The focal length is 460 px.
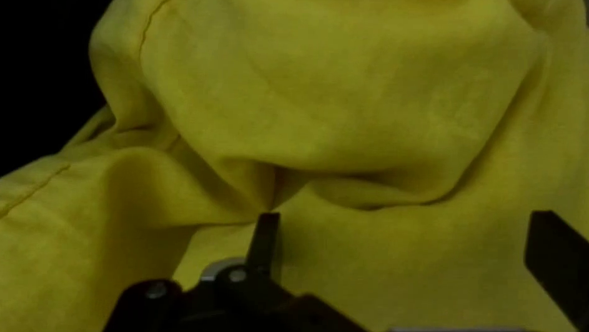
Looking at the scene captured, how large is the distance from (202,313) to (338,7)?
0.108 metres

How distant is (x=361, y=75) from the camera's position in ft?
0.517

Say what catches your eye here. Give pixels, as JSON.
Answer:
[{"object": "yellow pillow", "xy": [349, 83]}]

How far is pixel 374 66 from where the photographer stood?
15.7 cm

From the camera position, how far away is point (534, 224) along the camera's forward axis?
15.2 cm

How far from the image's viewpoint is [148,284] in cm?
10.9

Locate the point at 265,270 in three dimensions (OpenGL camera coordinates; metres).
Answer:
(-0.008, -0.028, -0.123)

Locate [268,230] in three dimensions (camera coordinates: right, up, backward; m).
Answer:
(-0.008, -0.020, -0.140)

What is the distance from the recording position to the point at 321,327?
0.088m

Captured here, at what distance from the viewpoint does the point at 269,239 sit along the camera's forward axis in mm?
135

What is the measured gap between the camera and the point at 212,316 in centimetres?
11.2

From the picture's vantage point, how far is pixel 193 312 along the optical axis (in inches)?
4.37
